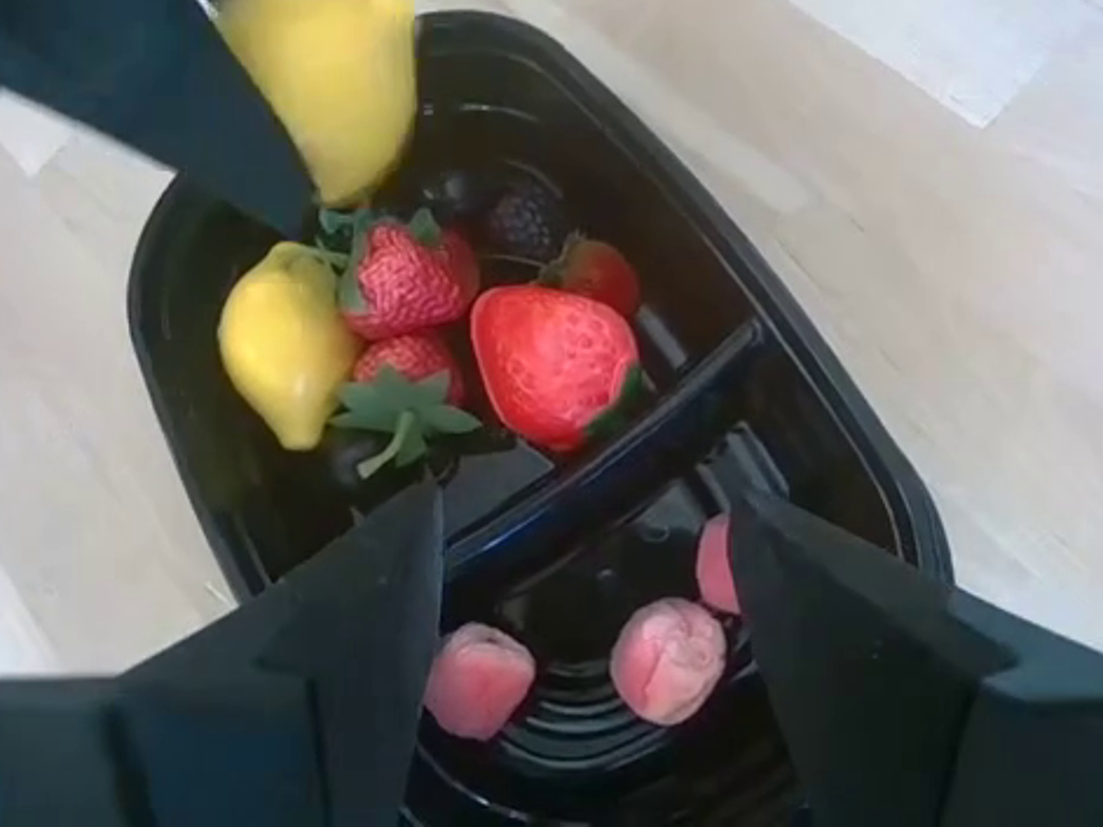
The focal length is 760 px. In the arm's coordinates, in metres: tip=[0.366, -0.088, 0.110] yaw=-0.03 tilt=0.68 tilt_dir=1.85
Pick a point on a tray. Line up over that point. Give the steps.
Tray: at (172, 251)
Spot straight below the gripper: (660, 578)
Offset right in the image ≈ -0.138 m
Offset up in the image ≈ 0.094 m
Image right, in the arm's axes = (cos(yaw), sin(yaw)) = (cos(-0.03), sin(-0.03)) = (1.000, -0.030)
Image up, in the arm's axes = (-sin(yaw), cos(yaw)) = (0.030, 1.000)
Move = offset right * image right + offset up * image up = -0.138 * (1.000, -0.030) + 0.094 * (0.030, 1.000) = (-0.135, 0.098) m
New position = tip + move = (0.366, -0.088) + (-0.135, 0.098) = (0.231, 0.010) m
Distance to move = sqrt((-0.135)^2 + 0.098^2) = 0.167 m
Lined up before moving (within 0.02 m)? 0.167 >= 0.02, so no
